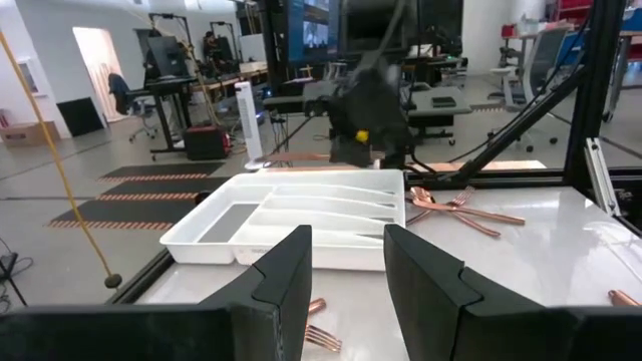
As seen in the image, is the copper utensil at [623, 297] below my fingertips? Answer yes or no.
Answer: yes
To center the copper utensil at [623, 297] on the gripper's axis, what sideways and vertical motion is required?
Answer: 0.332 metres right / 0.192 metres down
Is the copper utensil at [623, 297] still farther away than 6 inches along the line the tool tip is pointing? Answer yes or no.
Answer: yes
